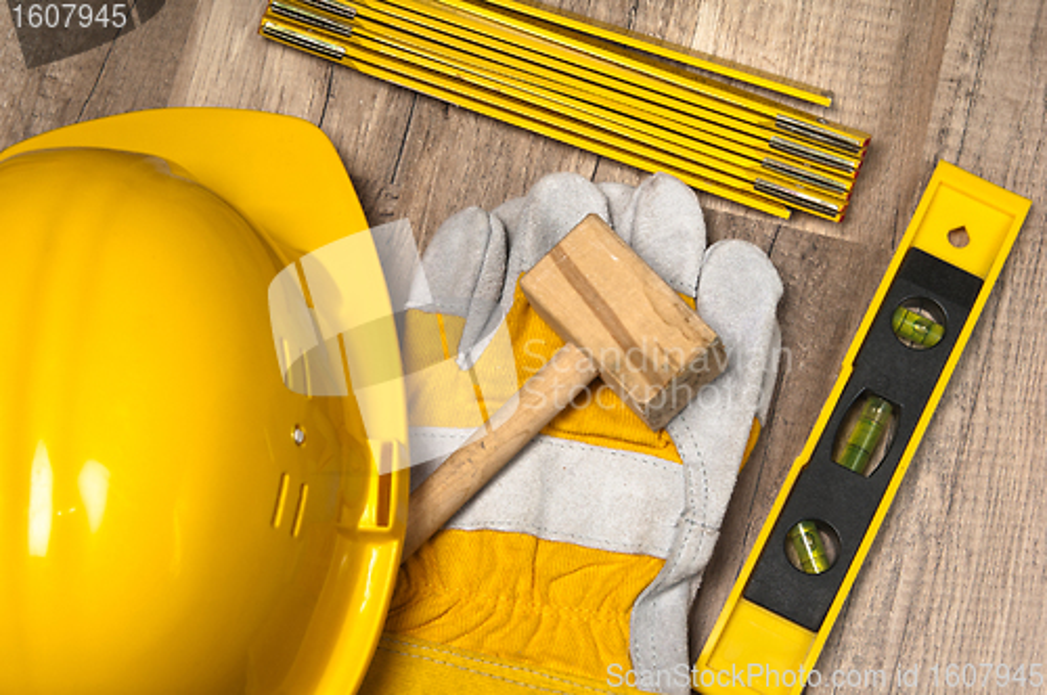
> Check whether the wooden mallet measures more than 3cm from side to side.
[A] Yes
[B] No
A
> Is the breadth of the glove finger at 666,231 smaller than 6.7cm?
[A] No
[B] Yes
B
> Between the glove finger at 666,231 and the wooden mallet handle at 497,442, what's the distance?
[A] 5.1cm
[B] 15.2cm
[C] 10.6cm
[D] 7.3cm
C
